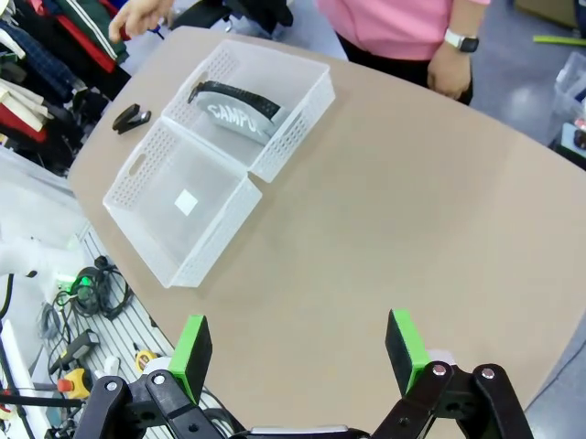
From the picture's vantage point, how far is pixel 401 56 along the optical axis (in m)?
0.582

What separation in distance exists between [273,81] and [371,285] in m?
0.432

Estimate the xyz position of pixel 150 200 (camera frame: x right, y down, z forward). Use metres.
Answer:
(-0.297, -0.053, 0.649)

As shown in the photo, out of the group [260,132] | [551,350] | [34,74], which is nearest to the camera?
[551,350]

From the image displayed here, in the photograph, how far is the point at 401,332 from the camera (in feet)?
0.382

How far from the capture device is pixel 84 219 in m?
1.969

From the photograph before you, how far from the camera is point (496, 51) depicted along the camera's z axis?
1.387 meters

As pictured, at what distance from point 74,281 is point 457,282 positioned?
970 millimetres

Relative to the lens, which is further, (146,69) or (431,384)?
(146,69)

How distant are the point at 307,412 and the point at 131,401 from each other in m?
0.382

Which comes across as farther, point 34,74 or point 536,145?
point 34,74

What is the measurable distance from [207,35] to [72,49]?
3.833 feet

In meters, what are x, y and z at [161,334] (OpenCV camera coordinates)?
(-0.308, 0.253, 0.709)

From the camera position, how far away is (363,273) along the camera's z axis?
0.440m

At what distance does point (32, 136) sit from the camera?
59.28 inches

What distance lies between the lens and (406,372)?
10.5 cm

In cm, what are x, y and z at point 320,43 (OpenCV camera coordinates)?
(17.2, -114.3, 185.9)

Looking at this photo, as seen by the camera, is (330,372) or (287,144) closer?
(330,372)

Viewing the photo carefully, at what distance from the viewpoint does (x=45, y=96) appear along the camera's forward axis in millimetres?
1435

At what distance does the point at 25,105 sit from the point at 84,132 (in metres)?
1.599

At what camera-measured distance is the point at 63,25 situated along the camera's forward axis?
119.2 centimetres

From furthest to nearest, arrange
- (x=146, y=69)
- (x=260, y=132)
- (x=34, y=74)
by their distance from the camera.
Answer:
(x=34, y=74) > (x=146, y=69) > (x=260, y=132)

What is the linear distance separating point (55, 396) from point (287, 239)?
55.14 inches
